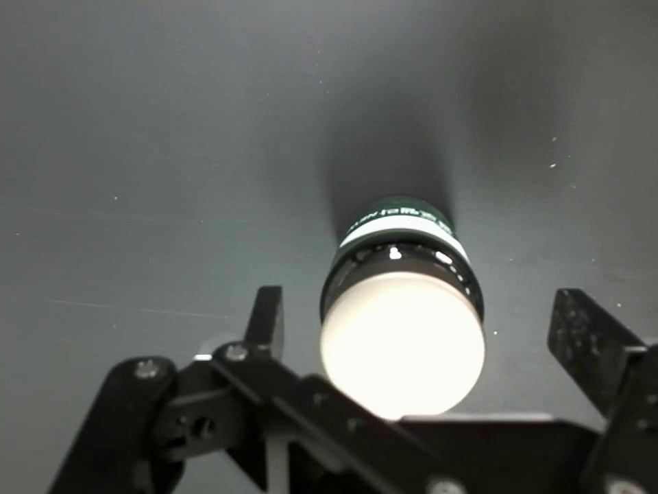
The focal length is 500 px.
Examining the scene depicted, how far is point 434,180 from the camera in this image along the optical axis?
262 mm

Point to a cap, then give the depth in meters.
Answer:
[402, 343], 0.177 meters

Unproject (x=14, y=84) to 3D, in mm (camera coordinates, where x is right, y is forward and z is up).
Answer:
(-172, 275, 89)

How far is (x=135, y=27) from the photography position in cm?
25.9

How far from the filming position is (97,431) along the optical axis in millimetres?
89

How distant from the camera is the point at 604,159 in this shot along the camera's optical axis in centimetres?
25.0

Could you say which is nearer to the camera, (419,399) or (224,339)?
(419,399)

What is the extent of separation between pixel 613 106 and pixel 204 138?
0.206 m

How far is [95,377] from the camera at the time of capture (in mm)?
323

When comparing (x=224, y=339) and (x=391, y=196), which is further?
(x=224, y=339)

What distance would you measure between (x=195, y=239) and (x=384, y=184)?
11.2 centimetres

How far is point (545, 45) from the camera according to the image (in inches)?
9.40

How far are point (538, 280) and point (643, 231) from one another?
0.056 metres

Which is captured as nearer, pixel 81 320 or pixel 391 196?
pixel 391 196

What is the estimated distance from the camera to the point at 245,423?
0.115m

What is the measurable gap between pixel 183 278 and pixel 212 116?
95 mm

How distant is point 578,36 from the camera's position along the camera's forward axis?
23.6 centimetres

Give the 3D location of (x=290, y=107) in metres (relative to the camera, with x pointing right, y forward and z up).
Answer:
(-0.020, 0.261, 0.072)
